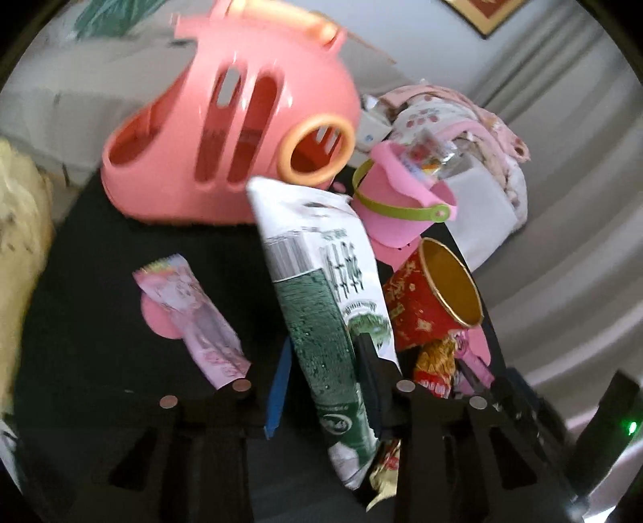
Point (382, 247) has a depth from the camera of 277 mm.
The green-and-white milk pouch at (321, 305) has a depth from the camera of 115 mm.
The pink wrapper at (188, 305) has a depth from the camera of 129 mm.
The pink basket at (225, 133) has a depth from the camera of 115 mm.
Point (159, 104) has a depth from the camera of 161 mm.
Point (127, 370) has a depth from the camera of 100 mm.
